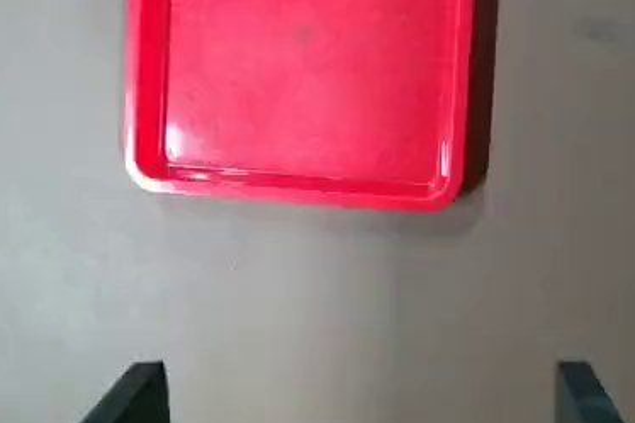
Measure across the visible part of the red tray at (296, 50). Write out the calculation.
Real size ≈ 33.1 cm
Opposite edges: (126, 48), (467, 70)
Size in pixels = √((467 - 126)² + (70 - 48)²) = 342 px
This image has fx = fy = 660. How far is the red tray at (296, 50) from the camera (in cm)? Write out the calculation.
Distance = focal length · real size / size in pixels = 660 · 33.1 / 342 = 63.9 cm
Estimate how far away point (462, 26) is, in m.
0.597
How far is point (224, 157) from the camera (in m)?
0.660
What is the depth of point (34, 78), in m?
0.685
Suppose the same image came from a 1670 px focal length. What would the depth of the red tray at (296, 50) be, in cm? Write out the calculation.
Distance = focal length · real size / size in pixels = 1670 · 33.1 / 342 = 161.6 cm
